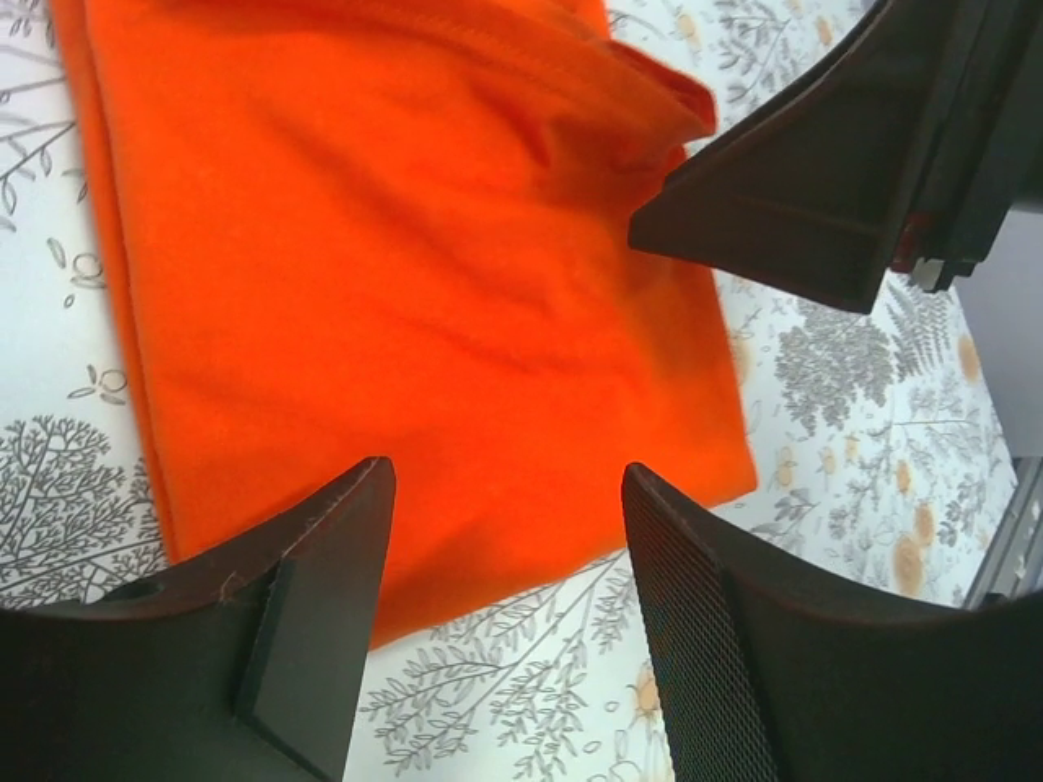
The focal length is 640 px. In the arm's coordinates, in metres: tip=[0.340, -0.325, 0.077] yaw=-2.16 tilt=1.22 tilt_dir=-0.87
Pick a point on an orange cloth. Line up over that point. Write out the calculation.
Orange cloth: pixel (364, 202)
Going straight down, the gripper lands at: (420, 487)
Error right in the image: about -0.022 m
Error up in the image: about 0.080 m
Image right, in the arm's axes = (cos(yaw), sin(yaw)) = (cos(-2.16), sin(-2.16)) = (-0.556, -0.831)
Image up, in the arm's axes = (-sin(yaw), cos(yaw)) = (0.831, -0.556)
Move = error right * image right + error up * image up = -0.022 * (-0.556, -0.831) + 0.080 * (0.831, -0.556) = (0.079, -0.026) m
Goal = tip + move = (0.340, -0.325) + (0.079, -0.026) = (0.419, -0.351) m
Distance to move = sqrt(0.079^2 + (-0.026)^2) = 0.083 m
Lined up to begin with (within 0.02 m)? 0.083 >= 0.02, so no
